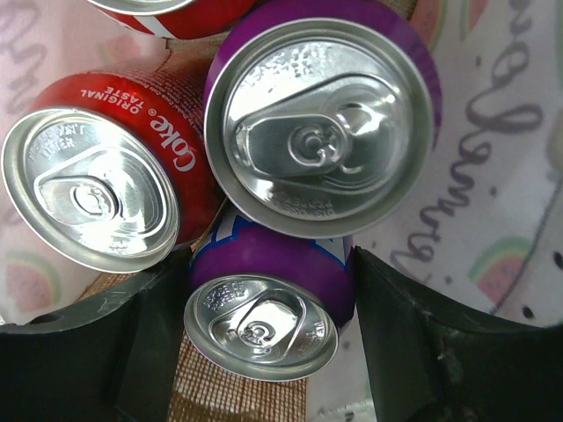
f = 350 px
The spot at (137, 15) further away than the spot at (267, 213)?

No.

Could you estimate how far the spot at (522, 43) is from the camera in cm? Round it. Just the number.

9

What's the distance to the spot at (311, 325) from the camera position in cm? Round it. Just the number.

11

